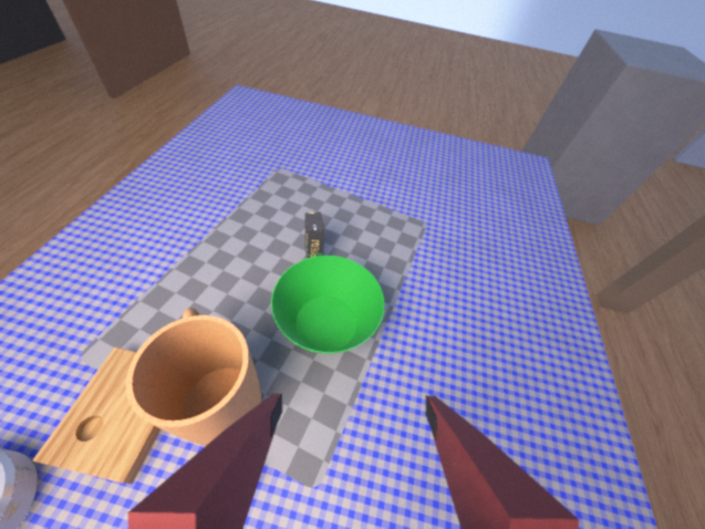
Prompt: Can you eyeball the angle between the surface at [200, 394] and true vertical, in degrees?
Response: ~90 deg

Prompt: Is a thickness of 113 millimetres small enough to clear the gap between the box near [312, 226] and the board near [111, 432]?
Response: Yes

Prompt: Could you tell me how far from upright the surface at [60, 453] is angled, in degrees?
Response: ~90 deg

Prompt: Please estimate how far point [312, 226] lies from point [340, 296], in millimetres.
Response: ~100 millimetres

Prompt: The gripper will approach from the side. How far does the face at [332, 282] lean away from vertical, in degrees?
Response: ~24 deg

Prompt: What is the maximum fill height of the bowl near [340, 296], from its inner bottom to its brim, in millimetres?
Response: ~57 millimetres

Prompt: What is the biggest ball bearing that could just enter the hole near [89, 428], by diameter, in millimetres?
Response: ~22 millimetres

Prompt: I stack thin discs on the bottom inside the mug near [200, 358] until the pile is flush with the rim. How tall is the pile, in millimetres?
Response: ~111 millimetres

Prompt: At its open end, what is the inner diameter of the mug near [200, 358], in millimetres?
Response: ~79 millimetres

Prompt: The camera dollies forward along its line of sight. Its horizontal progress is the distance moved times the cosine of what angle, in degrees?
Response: ~52 deg

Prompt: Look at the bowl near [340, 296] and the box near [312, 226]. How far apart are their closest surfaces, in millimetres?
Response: ~33 millimetres

